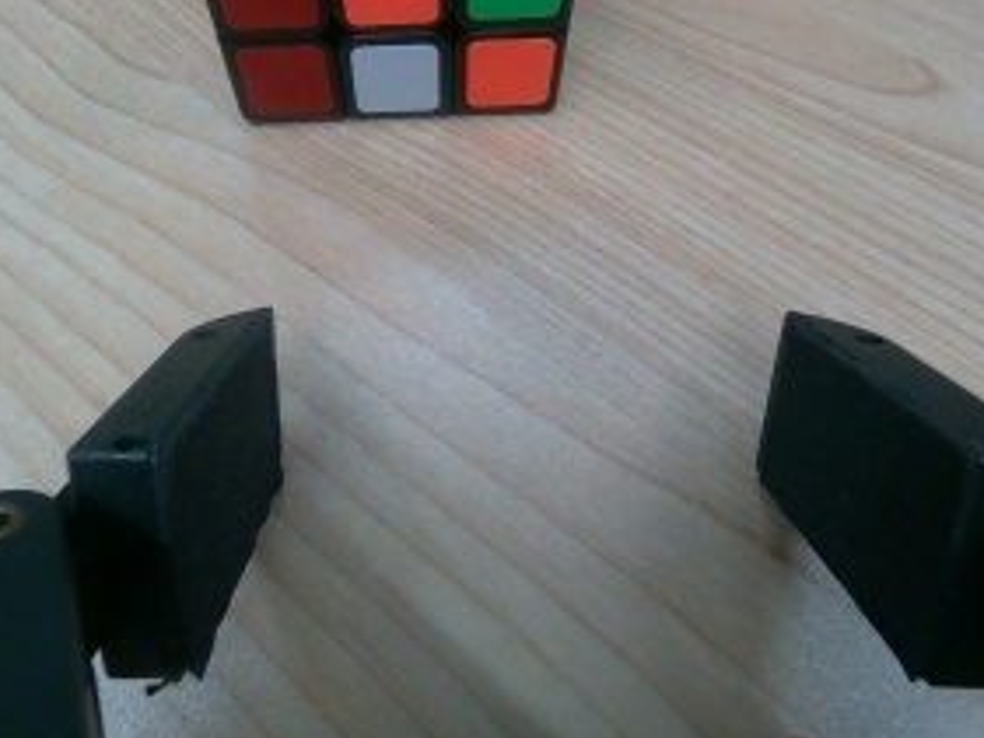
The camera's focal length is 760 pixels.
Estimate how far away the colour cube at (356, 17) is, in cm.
11.8
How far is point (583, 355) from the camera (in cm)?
11.3
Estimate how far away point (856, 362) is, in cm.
7.6
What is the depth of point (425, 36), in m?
0.121
